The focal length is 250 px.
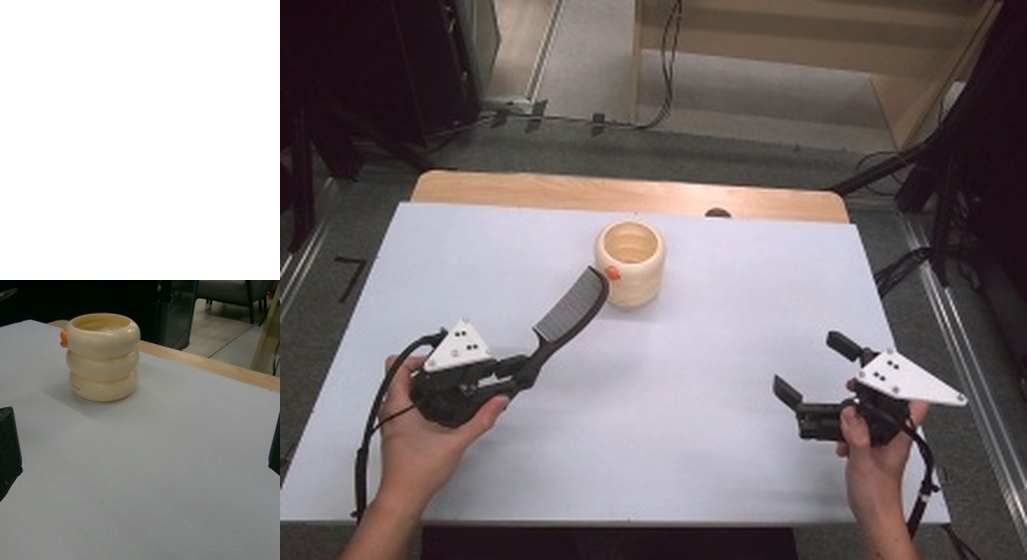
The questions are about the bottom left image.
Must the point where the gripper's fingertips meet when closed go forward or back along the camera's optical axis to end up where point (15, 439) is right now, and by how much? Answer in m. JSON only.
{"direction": "back", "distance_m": 0.028}

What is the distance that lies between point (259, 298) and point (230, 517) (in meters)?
3.660

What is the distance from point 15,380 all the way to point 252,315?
11.238ft

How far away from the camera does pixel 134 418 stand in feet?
1.091

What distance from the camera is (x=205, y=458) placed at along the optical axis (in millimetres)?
280

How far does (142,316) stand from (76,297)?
413 mm

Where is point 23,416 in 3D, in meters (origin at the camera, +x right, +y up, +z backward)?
(-0.153, 0.005, -0.327)

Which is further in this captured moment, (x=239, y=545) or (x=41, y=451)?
(x=41, y=451)

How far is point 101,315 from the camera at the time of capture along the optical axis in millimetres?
365

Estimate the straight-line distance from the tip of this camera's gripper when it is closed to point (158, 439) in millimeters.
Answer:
190

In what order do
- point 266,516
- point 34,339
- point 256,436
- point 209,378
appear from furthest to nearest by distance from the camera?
point 34,339
point 209,378
point 256,436
point 266,516

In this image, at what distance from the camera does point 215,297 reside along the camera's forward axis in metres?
3.157

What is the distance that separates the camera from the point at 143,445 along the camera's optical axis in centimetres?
29.3

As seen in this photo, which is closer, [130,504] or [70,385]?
[130,504]

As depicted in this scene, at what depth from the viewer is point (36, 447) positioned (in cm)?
28.1

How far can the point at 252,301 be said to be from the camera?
308.7 centimetres

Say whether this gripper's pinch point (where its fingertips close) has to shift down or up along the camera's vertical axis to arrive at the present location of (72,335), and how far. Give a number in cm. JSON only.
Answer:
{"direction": "up", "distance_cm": 11.0}

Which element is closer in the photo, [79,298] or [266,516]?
[266,516]

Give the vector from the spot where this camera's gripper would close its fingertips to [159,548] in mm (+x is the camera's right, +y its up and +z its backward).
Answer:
(12, -94, -86)

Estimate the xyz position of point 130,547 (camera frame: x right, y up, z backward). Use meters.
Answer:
(-0.008, -0.100, -0.198)

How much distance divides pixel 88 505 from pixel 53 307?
1483 millimetres

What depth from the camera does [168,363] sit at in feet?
1.543

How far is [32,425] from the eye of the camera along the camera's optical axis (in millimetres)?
312

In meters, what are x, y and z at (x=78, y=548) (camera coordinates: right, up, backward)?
(-0.048, -0.101, -0.195)

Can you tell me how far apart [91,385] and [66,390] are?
0.062 meters

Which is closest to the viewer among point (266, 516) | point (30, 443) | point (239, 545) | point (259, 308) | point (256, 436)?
point (239, 545)

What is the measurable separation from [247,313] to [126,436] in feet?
12.500
